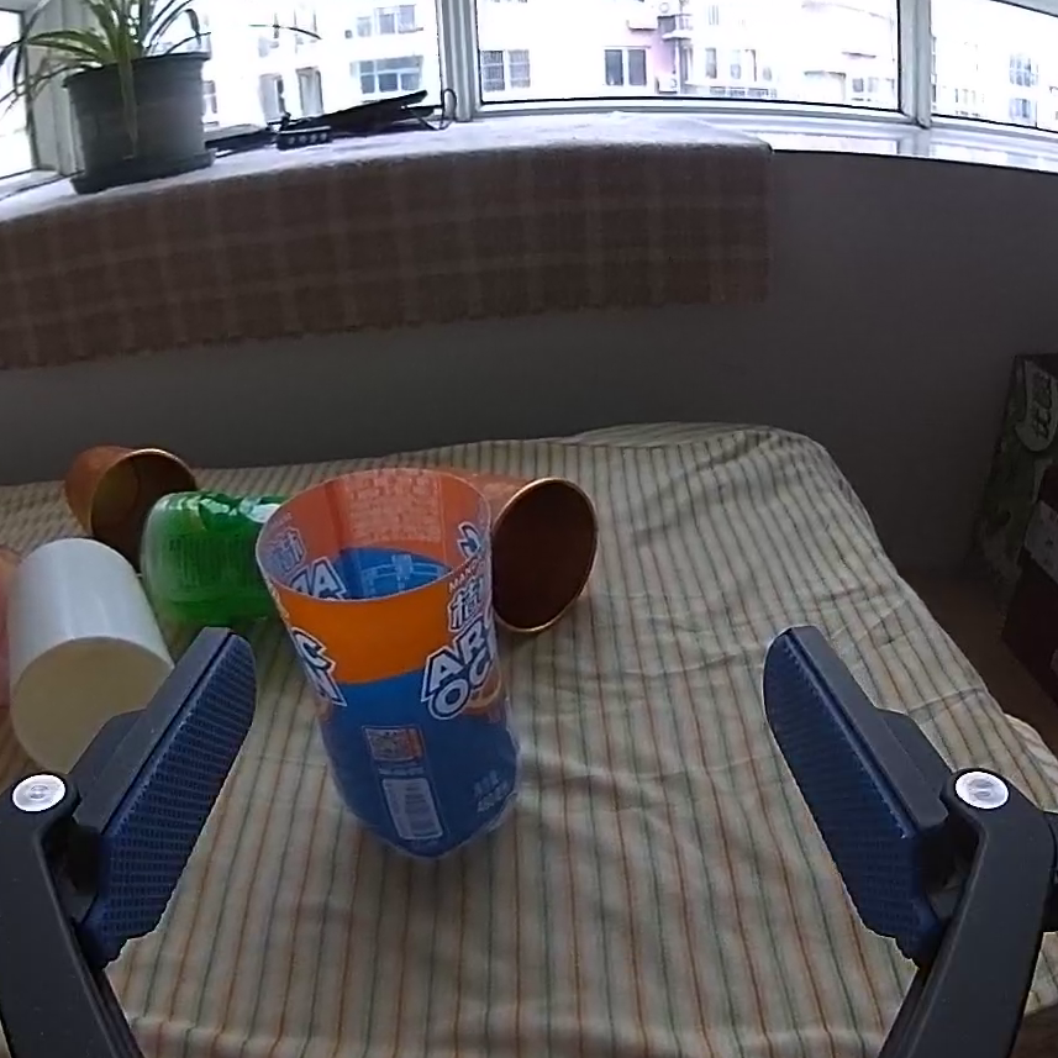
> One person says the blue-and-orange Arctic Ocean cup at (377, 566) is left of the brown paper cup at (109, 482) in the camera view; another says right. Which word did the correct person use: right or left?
right
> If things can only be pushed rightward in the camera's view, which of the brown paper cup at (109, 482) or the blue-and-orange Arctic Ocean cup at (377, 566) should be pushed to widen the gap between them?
the blue-and-orange Arctic Ocean cup
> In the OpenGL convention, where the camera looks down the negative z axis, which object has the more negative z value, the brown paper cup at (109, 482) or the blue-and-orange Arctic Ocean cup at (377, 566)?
the brown paper cup
